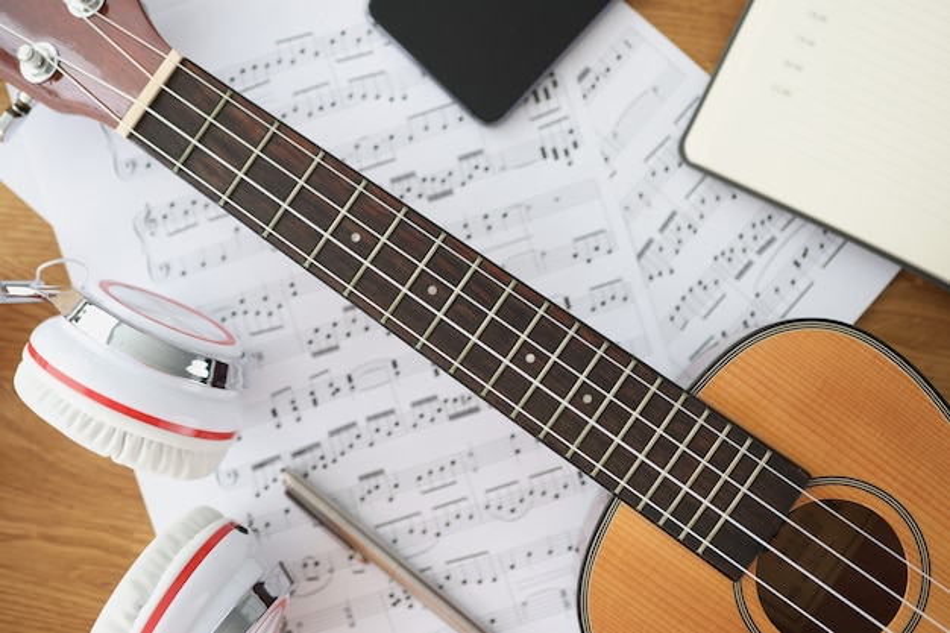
What width must the gripper clear to close on the guitar neck at (478, 325) in cm? 4.0
How long is the guitar neck at (478, 325) in actual size in cm? 26.1
Camera-to-guitar neck at (478, 325) range in cm? 44.1
